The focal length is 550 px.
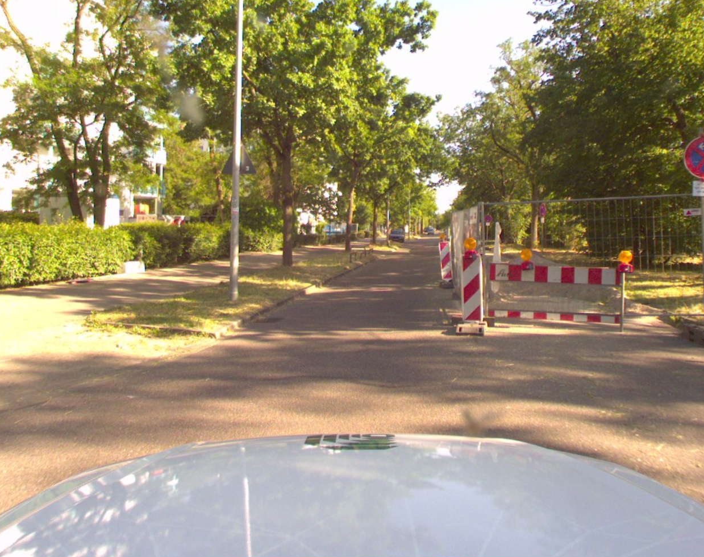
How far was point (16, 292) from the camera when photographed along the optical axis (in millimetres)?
12465

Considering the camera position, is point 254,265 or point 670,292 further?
point 254,265

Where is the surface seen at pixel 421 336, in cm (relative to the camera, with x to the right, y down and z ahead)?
(101, 82, 825)

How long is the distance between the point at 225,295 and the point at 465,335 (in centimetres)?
656

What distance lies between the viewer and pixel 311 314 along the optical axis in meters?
10.9

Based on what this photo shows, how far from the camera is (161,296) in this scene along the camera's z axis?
1253 cm

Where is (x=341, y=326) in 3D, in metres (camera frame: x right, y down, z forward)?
(-0.19, 0.77, 9.31)

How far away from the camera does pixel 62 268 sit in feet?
47.0

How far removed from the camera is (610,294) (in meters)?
12.2

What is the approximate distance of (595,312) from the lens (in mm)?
10695

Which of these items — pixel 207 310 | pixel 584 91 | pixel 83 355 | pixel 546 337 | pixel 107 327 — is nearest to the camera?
pixel 83 355

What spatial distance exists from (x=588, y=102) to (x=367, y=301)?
896 cm

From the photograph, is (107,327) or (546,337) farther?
(107,327)

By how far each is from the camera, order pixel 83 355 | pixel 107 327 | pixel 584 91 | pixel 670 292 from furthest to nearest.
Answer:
pixel 584 91, pixel 670 292, pixel 107 327, pixel 83 355

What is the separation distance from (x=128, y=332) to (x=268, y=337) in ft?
7.37

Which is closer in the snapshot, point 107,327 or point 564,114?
point 107,327

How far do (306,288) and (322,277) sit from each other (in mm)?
2661

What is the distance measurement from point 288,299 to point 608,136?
11524 mm

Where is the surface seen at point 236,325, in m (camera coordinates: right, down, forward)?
(-2.01, 0.77, 9.56)

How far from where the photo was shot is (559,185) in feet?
82.3

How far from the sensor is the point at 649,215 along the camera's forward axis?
20182 mm

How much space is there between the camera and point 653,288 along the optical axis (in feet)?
41.8

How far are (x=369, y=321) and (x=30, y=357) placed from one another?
5.19 m
